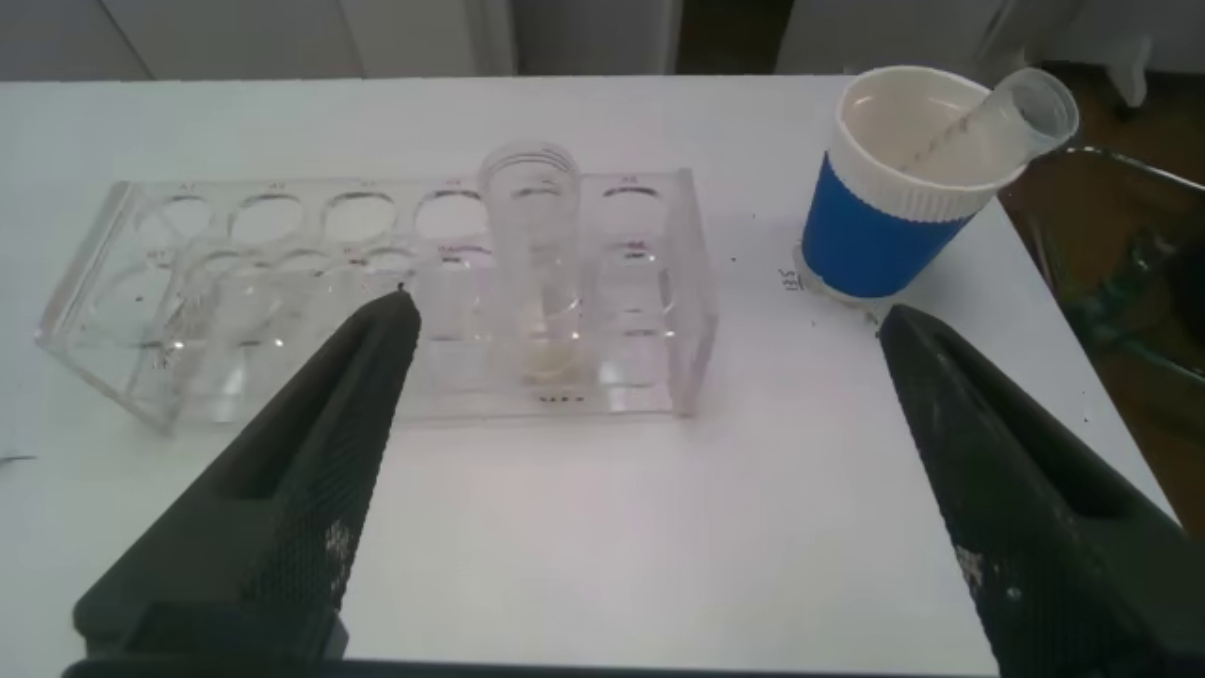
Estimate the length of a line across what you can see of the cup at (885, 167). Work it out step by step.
True size ≈ 7.1 cm
Opposite edges: (836, 118), (952, 236)
Apparent size = √((952 - 836)² + (236 - 118)²) = 165 px
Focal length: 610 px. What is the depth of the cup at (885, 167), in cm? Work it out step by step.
Depth = focal length · true size / apparent size = 610 · 7.1 / 165 = 26.2 cm
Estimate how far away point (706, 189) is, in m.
0.349
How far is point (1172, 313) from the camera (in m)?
1.150
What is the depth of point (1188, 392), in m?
1.059
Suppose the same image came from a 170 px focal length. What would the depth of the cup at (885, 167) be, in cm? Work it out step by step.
Depth = focal length · true size / apparent size = 170 · 7.1 / 165 = 7.3 cm
